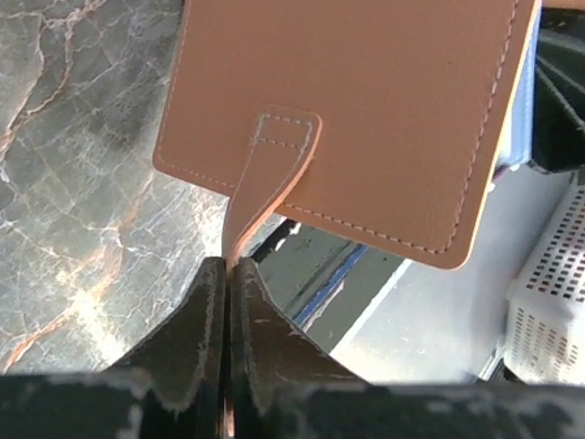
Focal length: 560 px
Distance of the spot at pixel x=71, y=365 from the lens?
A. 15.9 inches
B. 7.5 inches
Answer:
B
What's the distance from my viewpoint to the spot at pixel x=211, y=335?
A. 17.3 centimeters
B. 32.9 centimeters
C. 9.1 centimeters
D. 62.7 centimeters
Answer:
C
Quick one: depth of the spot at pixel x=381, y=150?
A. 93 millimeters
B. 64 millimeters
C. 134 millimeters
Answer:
C
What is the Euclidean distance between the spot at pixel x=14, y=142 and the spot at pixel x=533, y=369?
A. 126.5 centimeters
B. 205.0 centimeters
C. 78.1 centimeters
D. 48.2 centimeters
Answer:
C
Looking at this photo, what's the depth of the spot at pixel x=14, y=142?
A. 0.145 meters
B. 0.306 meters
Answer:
A
